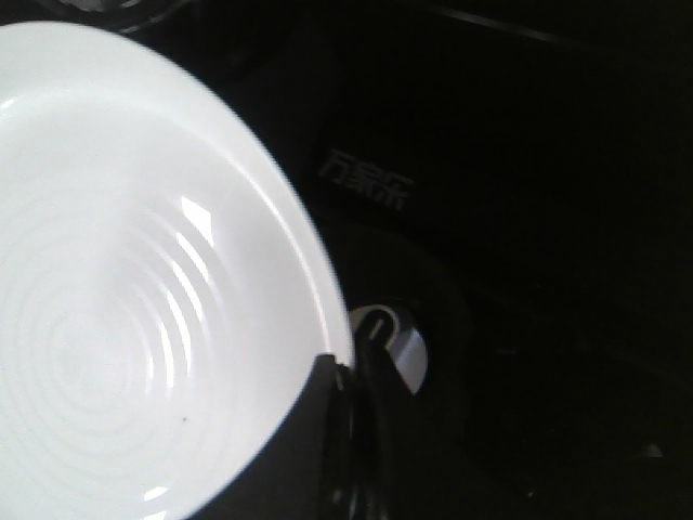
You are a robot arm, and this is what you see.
The spot at <131, 335> sits 154 mm from the camera.
The plate located at <131, 272> sits 154 mm from the camera.
Comparing the spot at <659, 498> with the spot at <236, 499>, the nearer to the camera is the spot at <236, 499>.
The spot at <633, 478> lies at roughly 186 mm from the camera.
Of the spot at <545, 296> and the spot at <112, 368>, the one sitting further away is the spot at <545, 296>.
The estimated depth of the spot at <57, 391> from the camera is 160 mm.
distance from the plate located at <131, 272> to the spot at <545, 296> is roughly 148 mm
The distance separating the spot at <236, 499> and the spot at <659, 498> is roughly 175 mm.
